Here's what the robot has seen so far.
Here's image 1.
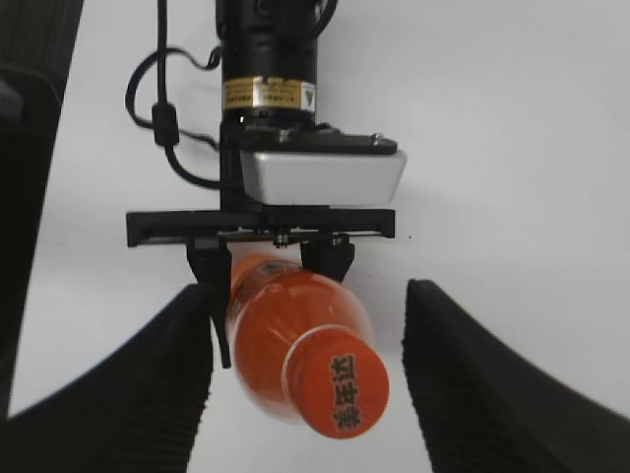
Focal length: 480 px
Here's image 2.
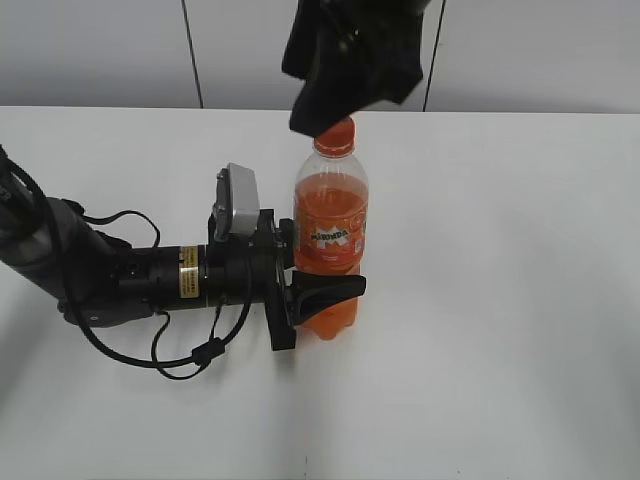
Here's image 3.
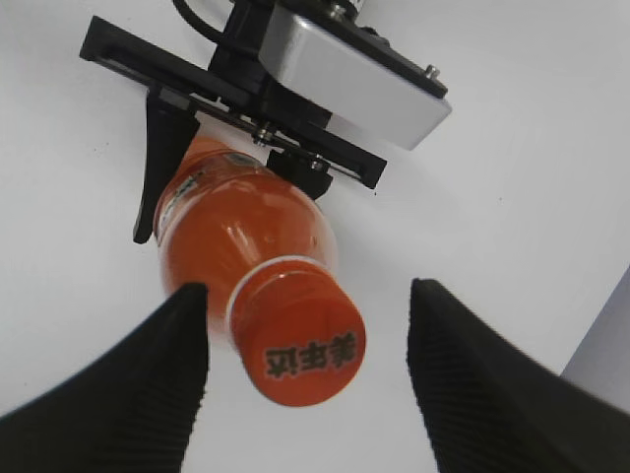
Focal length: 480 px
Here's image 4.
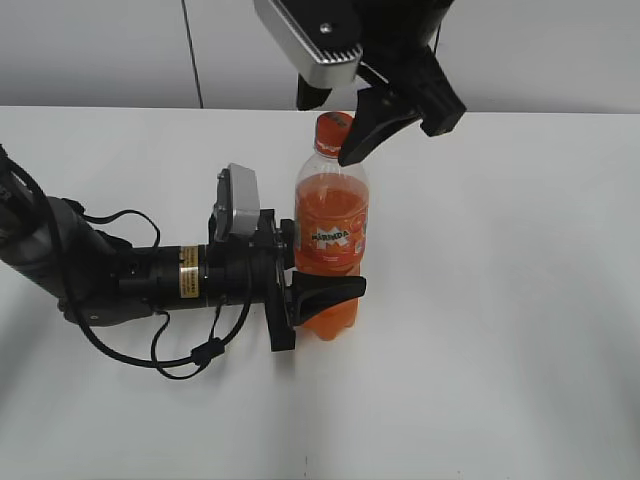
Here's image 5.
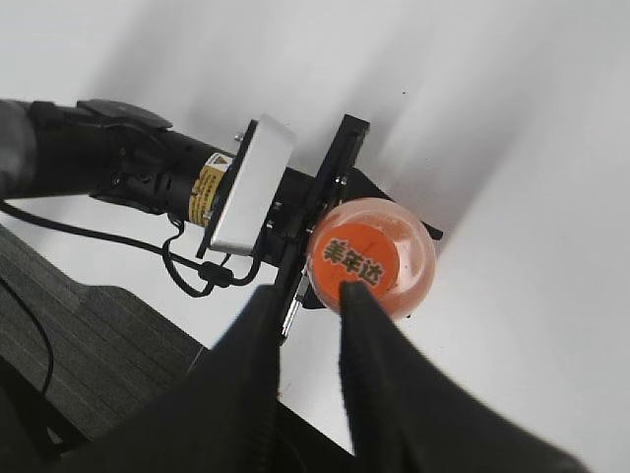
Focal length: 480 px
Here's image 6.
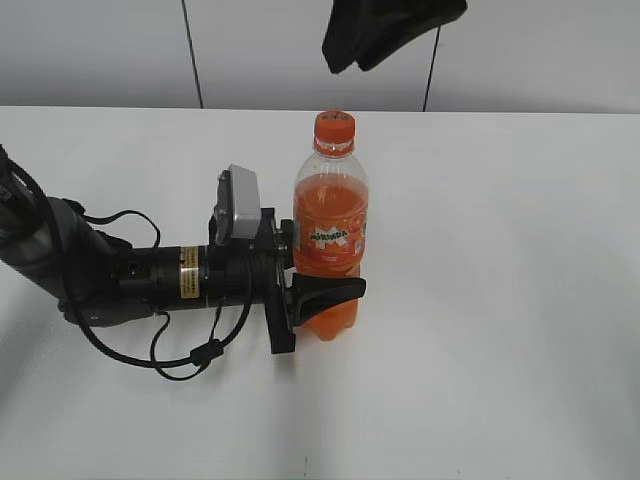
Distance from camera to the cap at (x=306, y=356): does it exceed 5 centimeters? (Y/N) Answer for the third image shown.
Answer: Y
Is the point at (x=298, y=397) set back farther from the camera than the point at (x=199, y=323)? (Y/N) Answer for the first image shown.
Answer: Y
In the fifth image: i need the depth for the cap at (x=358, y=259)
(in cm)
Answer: 16.8 centimeters
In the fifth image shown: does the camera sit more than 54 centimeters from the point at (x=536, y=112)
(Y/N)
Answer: N
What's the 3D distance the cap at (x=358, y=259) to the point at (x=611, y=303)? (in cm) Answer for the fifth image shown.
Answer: 28.4 centimeters
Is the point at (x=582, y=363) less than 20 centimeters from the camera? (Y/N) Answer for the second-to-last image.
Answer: N
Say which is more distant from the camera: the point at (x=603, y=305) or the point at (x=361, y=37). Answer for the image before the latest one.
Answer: the point at (x=361, y=37)
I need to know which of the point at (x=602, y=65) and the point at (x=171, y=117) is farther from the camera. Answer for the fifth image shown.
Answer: the point at (x=171, y=117)
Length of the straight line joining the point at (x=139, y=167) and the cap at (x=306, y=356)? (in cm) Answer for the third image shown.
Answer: 24.4 centimeters
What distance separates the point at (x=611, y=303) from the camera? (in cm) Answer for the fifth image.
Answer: 36.1 centimeters
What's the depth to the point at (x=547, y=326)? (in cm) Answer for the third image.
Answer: 45.6 centimeters
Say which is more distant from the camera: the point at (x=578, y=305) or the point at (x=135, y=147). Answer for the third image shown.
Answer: the point at (x=578, y=305)
